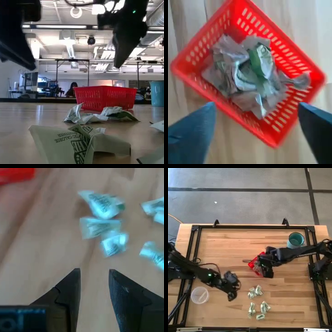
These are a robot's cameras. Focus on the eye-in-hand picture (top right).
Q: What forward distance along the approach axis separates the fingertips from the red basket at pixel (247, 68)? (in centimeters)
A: Around 8.6 cm forward.
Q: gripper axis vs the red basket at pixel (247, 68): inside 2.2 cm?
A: Yes
